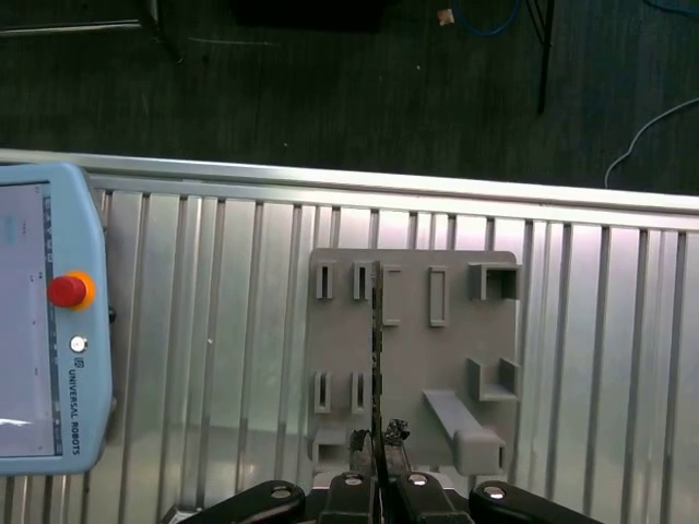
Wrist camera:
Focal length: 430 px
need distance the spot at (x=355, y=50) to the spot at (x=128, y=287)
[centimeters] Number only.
106.9
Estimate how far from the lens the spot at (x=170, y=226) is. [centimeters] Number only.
44.3
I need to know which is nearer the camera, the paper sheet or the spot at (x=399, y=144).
paper sheet not found
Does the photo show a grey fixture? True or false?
true
